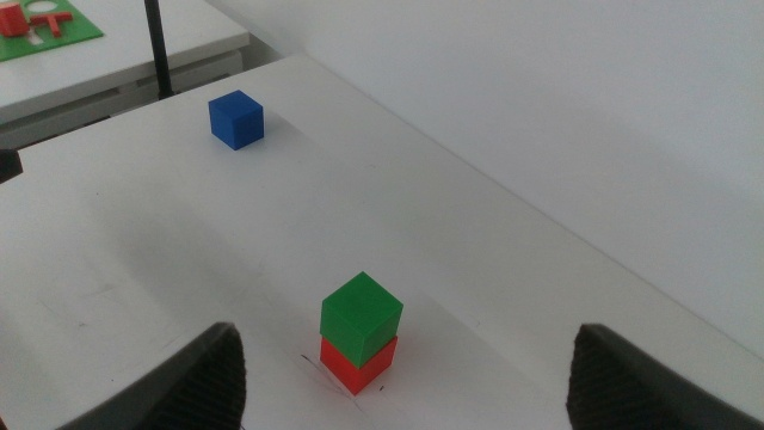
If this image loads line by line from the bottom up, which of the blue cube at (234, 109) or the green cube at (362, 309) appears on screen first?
The green cube
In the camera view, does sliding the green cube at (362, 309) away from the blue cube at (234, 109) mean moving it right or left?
Right
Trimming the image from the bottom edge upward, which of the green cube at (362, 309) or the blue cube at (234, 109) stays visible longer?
The blue cube
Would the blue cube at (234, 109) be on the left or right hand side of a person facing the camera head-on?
Right
